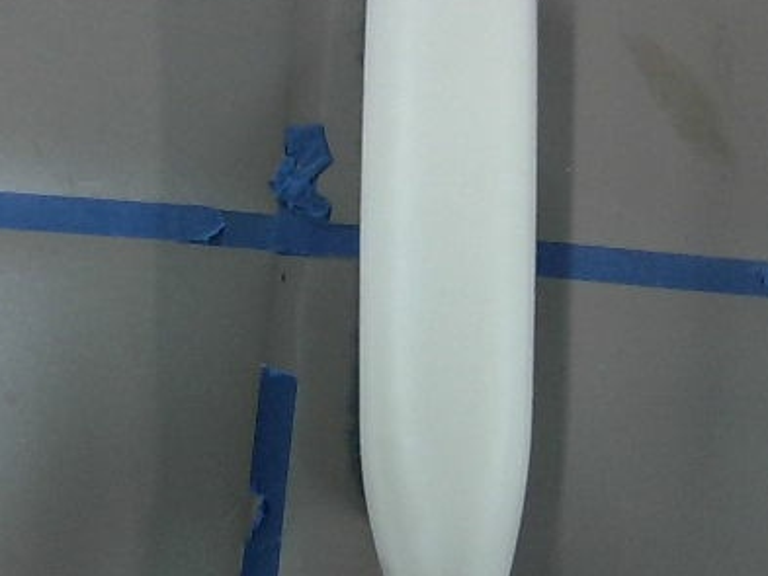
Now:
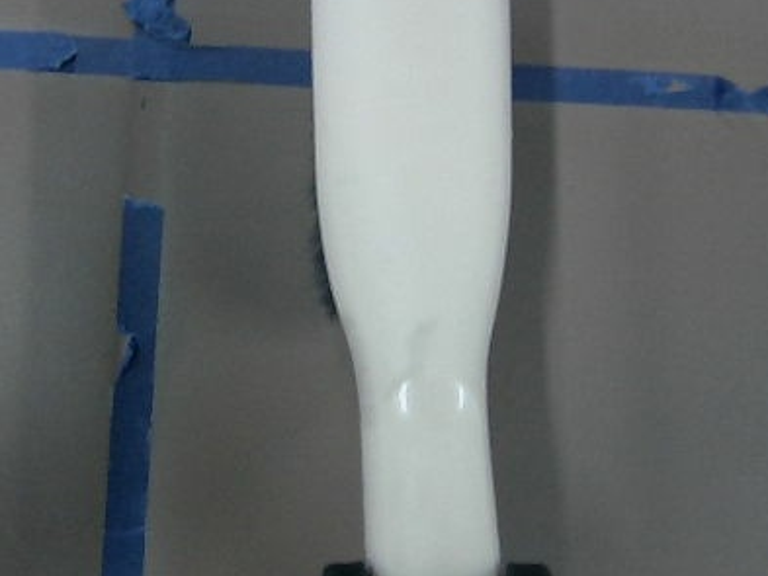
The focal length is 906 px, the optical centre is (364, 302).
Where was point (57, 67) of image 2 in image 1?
[206, 240]
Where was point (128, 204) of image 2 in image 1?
[264, 372]
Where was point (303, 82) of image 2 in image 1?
hidden
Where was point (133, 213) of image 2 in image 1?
[269, 381]
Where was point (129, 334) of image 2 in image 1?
[261, 496]
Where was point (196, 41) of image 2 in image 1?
[335, 220]
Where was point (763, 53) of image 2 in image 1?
out of view
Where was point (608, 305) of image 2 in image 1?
[715, 490]
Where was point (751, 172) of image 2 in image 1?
out of view
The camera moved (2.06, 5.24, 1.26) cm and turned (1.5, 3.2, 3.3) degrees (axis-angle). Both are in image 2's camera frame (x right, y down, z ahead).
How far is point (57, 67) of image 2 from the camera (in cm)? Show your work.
Match in image 1: (206, 240)
Lens distortion: small
Corrected for the turn = (206, 240) rotated by (-1.5, -3.2, -3.3) degrees = (151, 274)
Shift in y = 274 − 67 = 207 px
Pixels from centre = 274 − 302 = -28 px
Depth = (focal length × move down − pixels from centre × move ahead) ÷ shift = (906 × 5.24 − (-28) × 1.26) ÷ 207 = (4747.44 − (-35.28)) ÷ 207 = 4782.72 ÷ 207 = 23.1 cm
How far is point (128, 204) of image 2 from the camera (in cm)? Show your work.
Match in image 1: (264, 372)
Lens distortion: small
Corrected for the turn = (264, 372) rotated by (-1.5, -3.2, -3.3) degrees = (217, 404)
Shift in y = 404 − 204 = 200 px
Pixels from centre = 404 − 302 = 102 px
Depth = (focal length × move down − pixels from centre × move ahead) ÷ shift = (906 × 5.24 − 102 × 1.26) ÷ 200 = (4747.44 − 128.52) ÷ 200 = 4618.92 ÷ 200 = 23.1 cm
